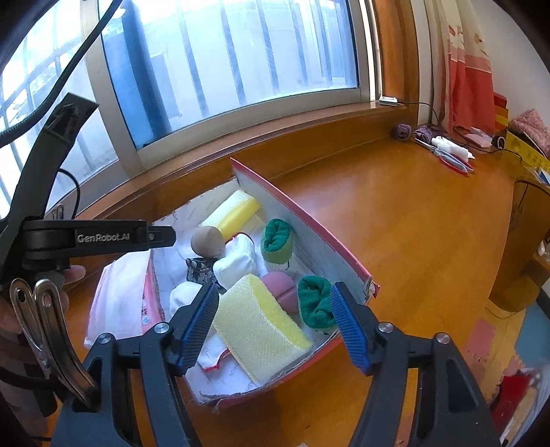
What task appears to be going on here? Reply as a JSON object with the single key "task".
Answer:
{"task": "picking up or sorting soft items in an open box"}
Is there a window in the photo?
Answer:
Yes, there is a window behind the wooden surface.
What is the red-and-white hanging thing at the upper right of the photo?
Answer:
It looks like a curtain.
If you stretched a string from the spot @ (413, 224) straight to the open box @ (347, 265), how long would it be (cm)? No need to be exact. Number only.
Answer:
20
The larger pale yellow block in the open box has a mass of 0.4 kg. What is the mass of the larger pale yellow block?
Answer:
0.4 kg
